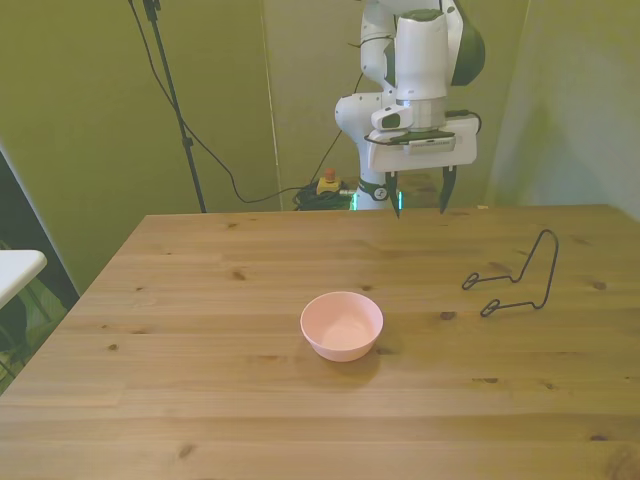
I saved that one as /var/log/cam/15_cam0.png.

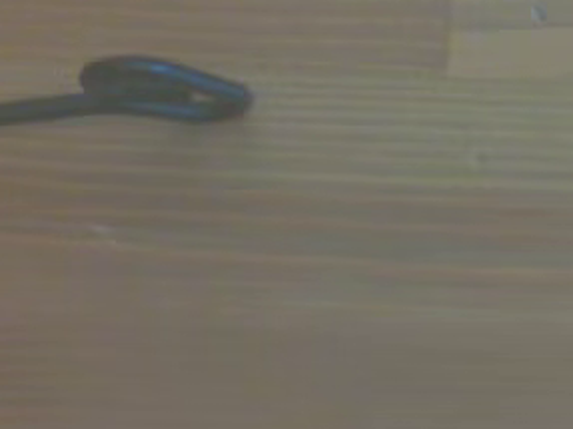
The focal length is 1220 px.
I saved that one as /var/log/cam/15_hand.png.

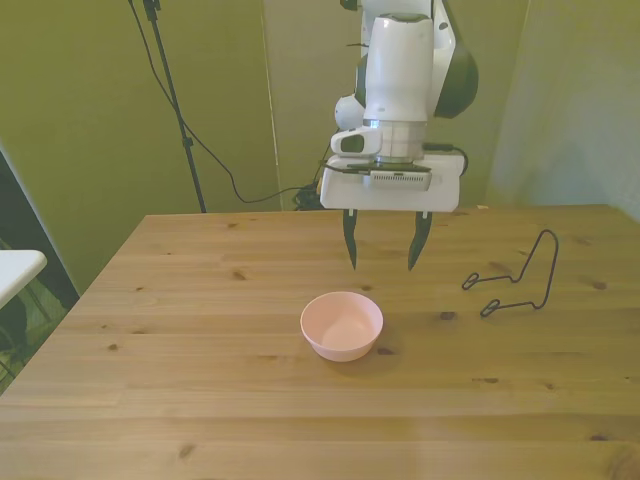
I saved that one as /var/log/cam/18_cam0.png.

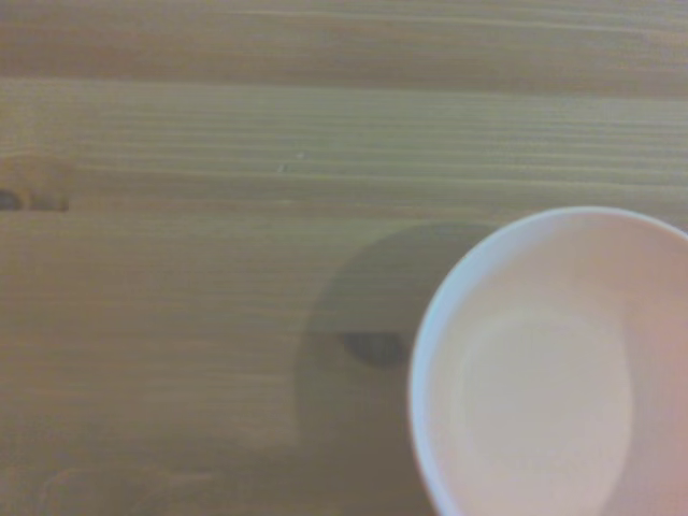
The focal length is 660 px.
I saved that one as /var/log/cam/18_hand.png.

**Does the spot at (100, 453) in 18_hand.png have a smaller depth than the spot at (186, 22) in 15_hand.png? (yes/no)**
yes

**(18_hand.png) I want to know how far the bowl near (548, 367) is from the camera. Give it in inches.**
roughly 10.5 in

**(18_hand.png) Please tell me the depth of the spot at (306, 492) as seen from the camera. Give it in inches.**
roughly 9.8 in

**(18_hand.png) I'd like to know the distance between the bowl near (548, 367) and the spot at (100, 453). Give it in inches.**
roughly 6.9 in

